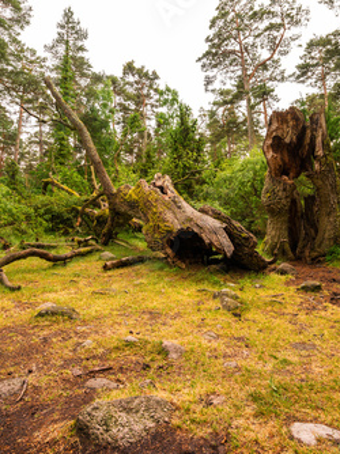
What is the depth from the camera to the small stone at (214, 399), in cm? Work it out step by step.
Edges: (204, 400), (225, 400)
Actual span across the view ≈ 13.9 cm
Apparent span = 225 - 204 = 21 px
Focal length ≈ 250 px
Distance from the camera = focal length × actual span / apparent span = 250 × 13.9 / 21 = 165.5 cm
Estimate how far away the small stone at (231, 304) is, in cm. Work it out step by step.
Edges: (219, 298), (241, 306)
Actual span across the view ≈ 33.4 cm
Apparent span = √((241 - 219)² + (306 - 298)²) = 23 px
Distance from the camera = focal length × actual span / apparent span = 250 × 33.4 / 23 = 363.0 cm
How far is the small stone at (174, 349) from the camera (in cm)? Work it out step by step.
Edges: (162, 348), (184, 348)
Actual span across the view ≈ 19.9 cm
Apparent span = 184 - 162 = 22 px
Distance from the camera = focal length × actual span / apparent span = 250 × 19.9 / 22 = 226.1 cm
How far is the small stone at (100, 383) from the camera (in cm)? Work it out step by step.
Edges: (84, 385), (121, 385)
Actual span across the view ≈ 26.4 cm
Apparent span = 121 - 84 = 37 px
Distance from the camera = focal length × actual span / apparent span = 250 × 26.4 / 37 = 178.4 cm
